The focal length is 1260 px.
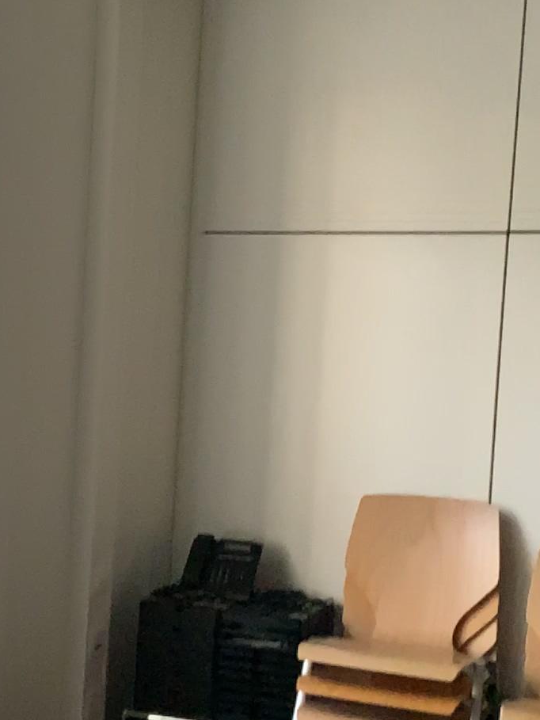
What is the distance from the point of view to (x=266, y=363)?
3.89 m

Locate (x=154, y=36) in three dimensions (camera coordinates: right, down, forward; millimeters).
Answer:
(-351, -973, 3854)

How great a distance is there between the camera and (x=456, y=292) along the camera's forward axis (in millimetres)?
3653

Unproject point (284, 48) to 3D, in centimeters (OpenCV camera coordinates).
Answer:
(4, -95, 389)

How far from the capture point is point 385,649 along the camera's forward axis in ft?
11.4

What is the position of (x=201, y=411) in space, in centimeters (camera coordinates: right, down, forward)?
(-22, 16, 399)

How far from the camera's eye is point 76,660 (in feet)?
11.2

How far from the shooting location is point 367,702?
3179 mm

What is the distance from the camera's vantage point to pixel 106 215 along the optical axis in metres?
3.53

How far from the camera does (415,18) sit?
3.72m

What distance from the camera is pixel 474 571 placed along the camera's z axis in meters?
3.46

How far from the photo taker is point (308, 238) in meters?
3.85
